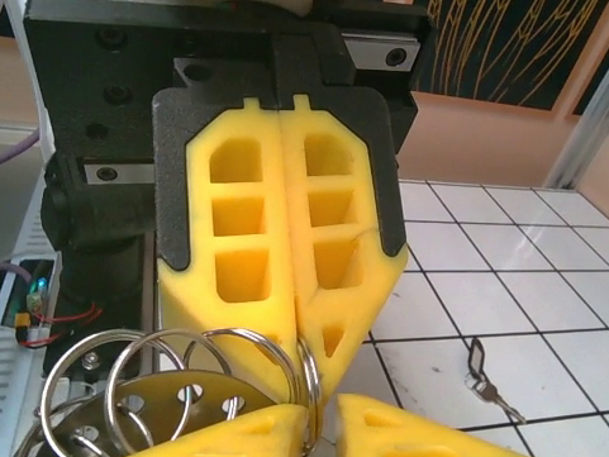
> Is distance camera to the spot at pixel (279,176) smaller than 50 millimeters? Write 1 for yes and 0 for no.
0
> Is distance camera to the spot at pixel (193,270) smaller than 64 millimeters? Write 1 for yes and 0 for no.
0
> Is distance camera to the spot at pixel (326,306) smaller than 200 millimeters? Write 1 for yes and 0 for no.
1
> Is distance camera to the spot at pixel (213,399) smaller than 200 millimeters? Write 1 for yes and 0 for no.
1
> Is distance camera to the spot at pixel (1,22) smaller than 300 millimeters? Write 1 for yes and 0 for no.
0
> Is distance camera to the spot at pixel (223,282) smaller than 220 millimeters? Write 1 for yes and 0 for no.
1
